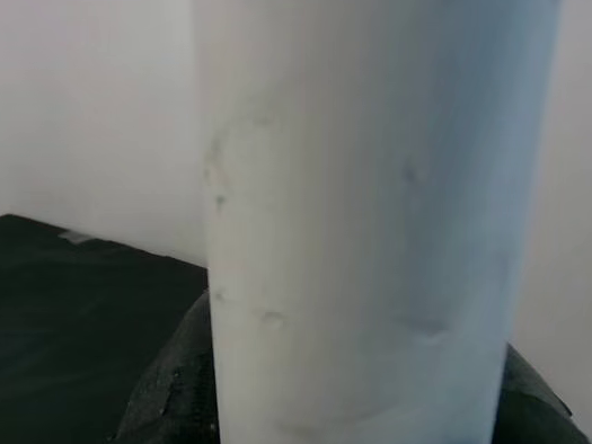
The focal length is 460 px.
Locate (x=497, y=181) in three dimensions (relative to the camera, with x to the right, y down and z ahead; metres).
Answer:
(0.024, -0.005, 0.054)

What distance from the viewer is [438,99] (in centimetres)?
4.9

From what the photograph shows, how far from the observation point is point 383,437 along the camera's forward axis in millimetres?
58

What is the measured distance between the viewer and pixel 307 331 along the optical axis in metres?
0.056

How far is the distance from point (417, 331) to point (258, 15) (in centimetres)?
4.1

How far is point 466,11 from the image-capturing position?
0.047 meters

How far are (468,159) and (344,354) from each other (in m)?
0.027

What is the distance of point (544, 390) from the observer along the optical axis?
0.069m

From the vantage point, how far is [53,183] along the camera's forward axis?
795 millimetres

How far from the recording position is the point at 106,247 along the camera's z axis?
2.367 feet

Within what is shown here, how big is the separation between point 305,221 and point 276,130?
0.011m

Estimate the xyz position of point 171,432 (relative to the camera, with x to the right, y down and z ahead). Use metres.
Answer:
(-0.017, 0.028, 0.059)

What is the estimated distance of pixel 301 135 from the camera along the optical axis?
51 mm

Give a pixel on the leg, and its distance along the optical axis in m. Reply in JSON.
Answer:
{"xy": [373, 219], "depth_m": 0.051}
